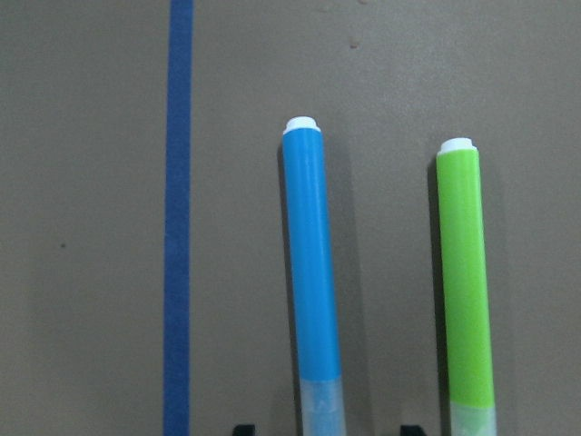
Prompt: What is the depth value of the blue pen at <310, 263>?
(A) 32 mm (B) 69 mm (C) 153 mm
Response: (C) 153 mm

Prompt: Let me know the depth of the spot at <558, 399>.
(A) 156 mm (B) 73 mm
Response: (A) 156 mm

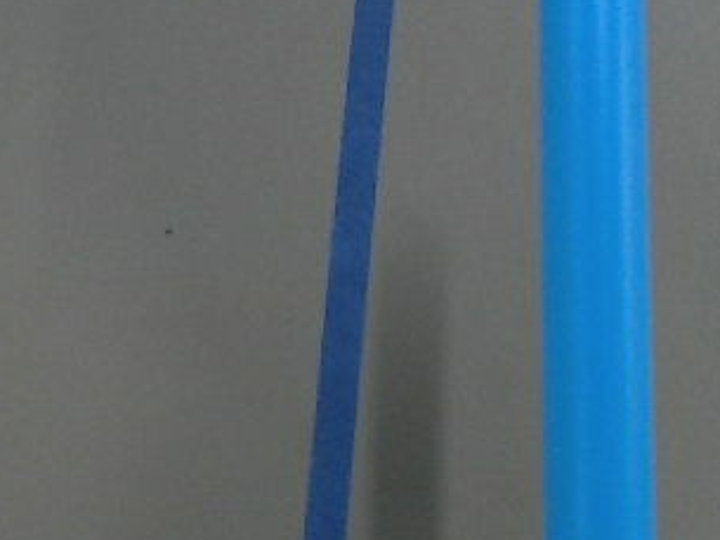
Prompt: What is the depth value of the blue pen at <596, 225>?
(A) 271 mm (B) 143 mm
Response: (B) 143 mm

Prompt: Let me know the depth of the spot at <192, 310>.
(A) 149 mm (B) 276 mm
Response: (B) 276 mm

